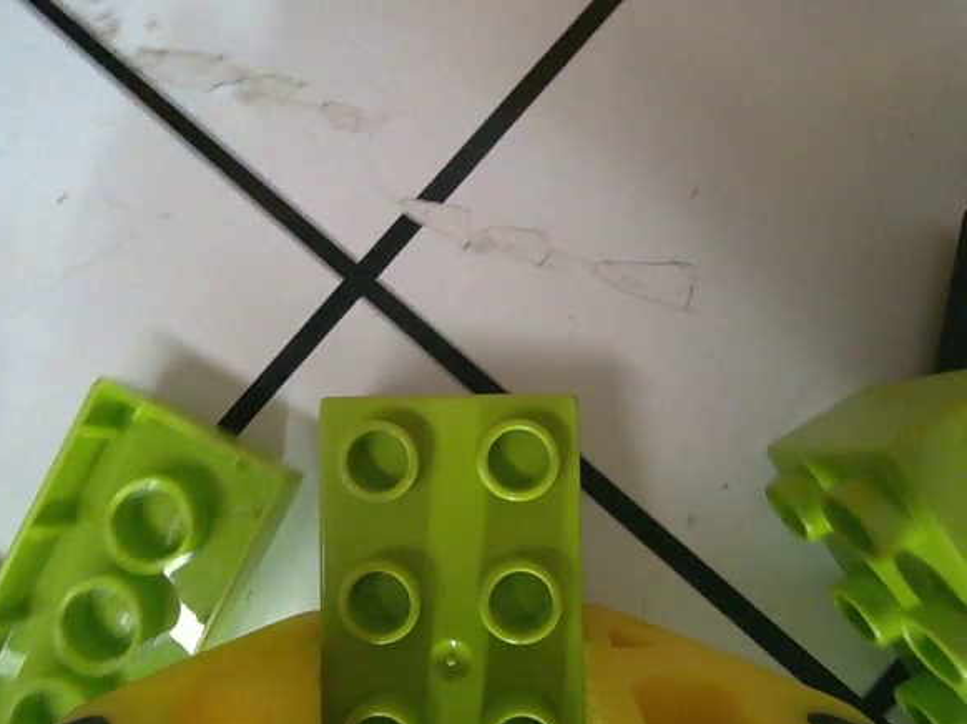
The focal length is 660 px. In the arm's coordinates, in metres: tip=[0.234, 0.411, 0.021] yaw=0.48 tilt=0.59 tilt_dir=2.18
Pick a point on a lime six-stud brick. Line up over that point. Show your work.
Lime six-stud brick: at (449, 582)
Going straight down, the gripper lands at: (449, 647)
Offset right in the image: about 0.001 m
Offset up in the image: about 0.011 m
Image right, in the arm's axes = (cos(yaw), sin(yaw)) = (cos(0.48), sin(0.48)) = (0.887, 0.462)
Image up, in the arm's axes = (-sin(yaw), cos(yaw)) = (-0.462, 0.887)
Move = offset right * image right + offset up * image up = 0.001 * (0.887, 0.462) + 0.011 * (-0.462, 0.887) = (-0.004, 0.010) m
New position = tip + move = (0.234, 0.411) + (-0.004, 0.010) = (0.230, 0.421) m
Length of the move = sqrt((-0.004)^2 + 0.010^2) = 0.011 m
Lined up before the move (within 0.02 m)? 0.011 < 0.02, so yes
